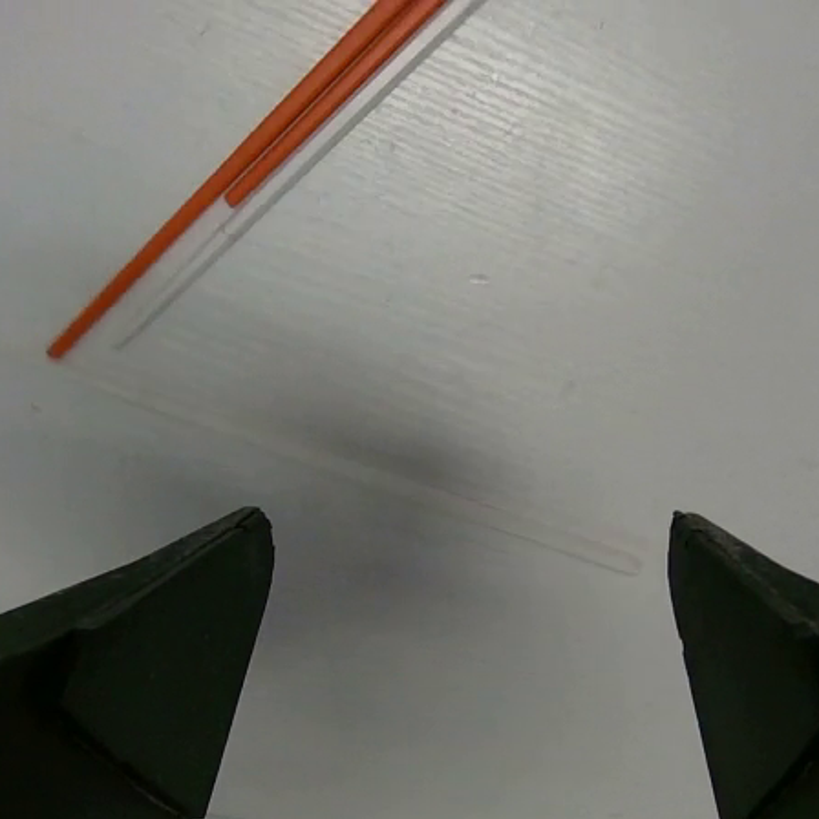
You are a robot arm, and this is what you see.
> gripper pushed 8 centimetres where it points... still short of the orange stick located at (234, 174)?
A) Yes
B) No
A) Yes
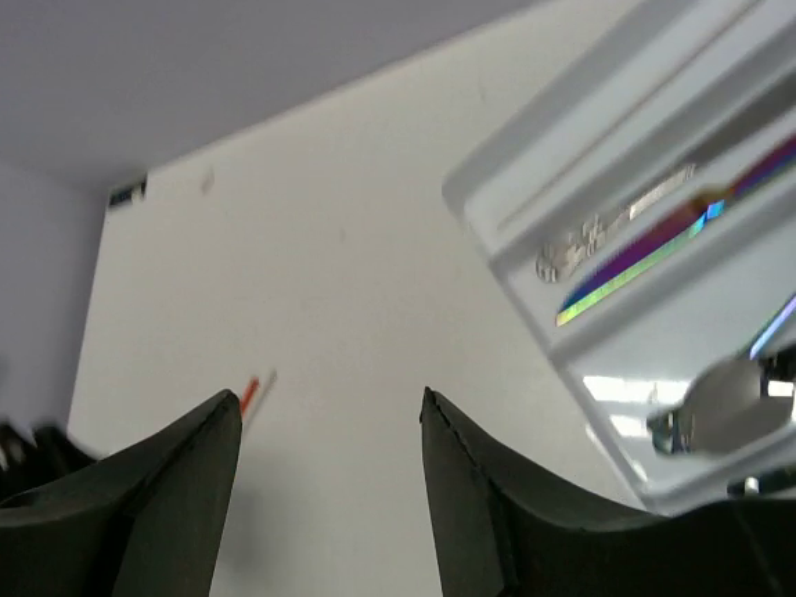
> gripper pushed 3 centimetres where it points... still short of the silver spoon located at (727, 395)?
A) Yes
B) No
A) Yes
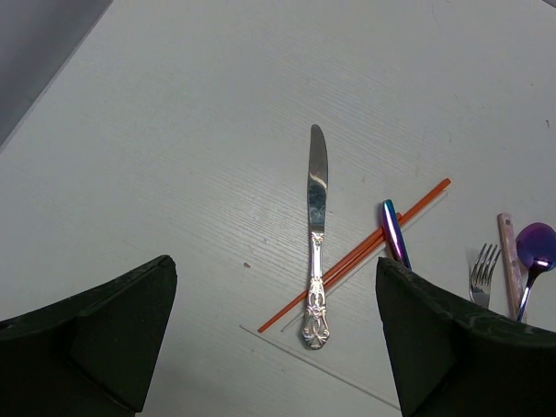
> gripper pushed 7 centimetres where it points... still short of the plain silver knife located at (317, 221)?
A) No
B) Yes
B) Yes
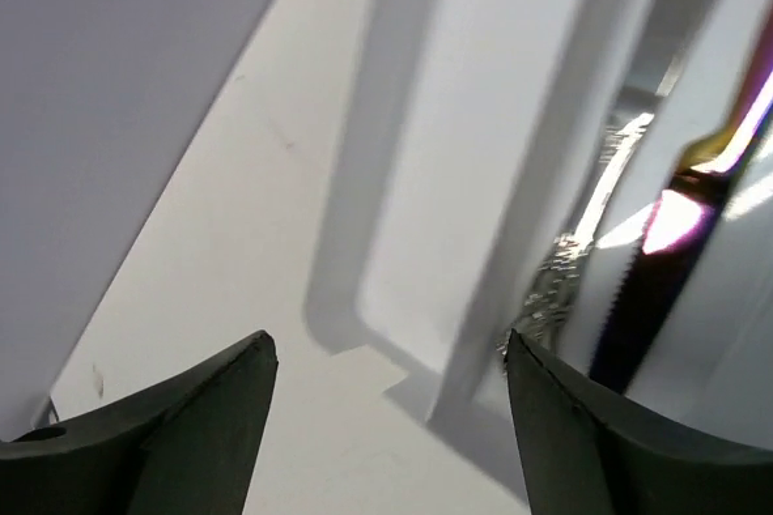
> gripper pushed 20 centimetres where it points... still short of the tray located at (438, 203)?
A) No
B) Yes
A) No
